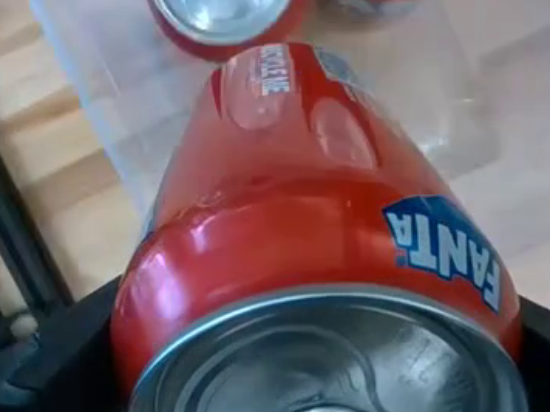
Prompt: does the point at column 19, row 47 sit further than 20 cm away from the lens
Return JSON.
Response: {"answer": true}

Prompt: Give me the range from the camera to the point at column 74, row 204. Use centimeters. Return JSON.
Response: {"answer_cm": 32.9}

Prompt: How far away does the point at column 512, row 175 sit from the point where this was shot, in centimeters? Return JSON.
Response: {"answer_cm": 31.2}

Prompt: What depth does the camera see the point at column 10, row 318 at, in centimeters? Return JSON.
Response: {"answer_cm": 32.8}

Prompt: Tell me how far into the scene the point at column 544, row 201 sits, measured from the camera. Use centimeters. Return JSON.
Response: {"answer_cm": 31.4}

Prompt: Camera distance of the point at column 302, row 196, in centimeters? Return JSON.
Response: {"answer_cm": 7.0}

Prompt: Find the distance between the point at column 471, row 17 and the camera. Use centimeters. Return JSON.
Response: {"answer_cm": 29.7}

